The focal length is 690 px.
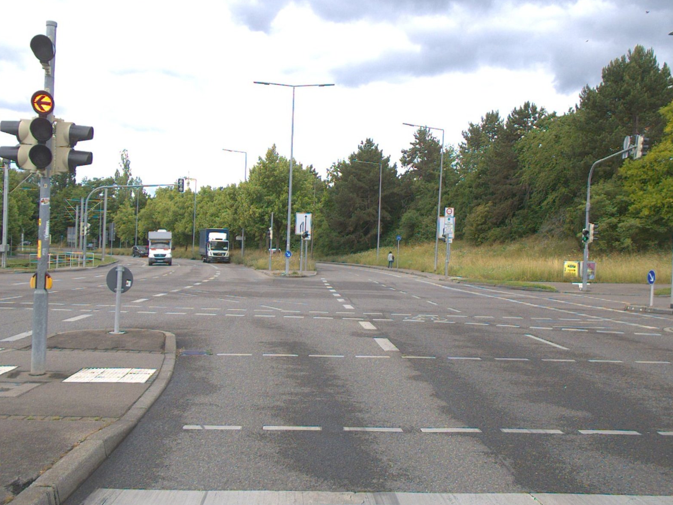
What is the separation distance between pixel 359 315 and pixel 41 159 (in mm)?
10403

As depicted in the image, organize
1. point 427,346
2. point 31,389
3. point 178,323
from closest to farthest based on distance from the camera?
point 31,389, point 427,346, point 178,323

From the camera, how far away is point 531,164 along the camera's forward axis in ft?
214

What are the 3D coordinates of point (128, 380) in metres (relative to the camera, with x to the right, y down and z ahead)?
(-2.35, 1.38, 7.77)

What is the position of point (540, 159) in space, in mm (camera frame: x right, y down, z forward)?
(19640, -8537, 66869)

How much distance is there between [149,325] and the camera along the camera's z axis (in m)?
13.5

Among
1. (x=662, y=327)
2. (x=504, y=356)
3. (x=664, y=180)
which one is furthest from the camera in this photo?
(x=664, y=180)

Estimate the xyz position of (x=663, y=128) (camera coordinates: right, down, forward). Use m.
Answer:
(24.07, -8.68, 51.30)

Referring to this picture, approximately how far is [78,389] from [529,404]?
185 inches

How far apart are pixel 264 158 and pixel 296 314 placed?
155ft

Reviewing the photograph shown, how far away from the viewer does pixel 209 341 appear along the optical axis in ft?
37.0

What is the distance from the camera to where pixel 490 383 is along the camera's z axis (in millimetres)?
8137

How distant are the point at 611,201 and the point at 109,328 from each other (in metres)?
44.1

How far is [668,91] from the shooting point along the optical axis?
51811 millimetres

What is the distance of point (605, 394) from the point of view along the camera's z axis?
7772mm

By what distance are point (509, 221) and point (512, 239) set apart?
6.08ft

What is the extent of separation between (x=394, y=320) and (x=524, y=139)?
5059cm

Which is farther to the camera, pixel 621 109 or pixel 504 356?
pixel 621 109

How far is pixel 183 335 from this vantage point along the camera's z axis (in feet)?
39.4

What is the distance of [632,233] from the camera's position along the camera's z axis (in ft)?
160

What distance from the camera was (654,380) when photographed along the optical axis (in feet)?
28.6

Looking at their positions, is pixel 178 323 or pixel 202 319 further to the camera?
pixel 202 319

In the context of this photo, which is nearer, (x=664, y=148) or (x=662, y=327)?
(x=662, y=327)
